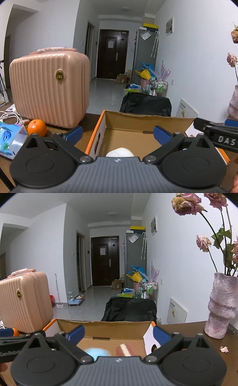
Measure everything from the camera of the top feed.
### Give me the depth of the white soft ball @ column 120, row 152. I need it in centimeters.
around 20.2 cm

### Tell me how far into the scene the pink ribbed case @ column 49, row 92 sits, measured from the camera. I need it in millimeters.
around 271 mm

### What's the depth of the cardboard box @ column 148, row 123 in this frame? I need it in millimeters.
around 346 mm

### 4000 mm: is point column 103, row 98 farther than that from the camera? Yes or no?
no

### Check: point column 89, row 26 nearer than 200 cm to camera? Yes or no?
no

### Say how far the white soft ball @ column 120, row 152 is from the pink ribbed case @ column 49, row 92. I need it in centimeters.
around 24.5 cm

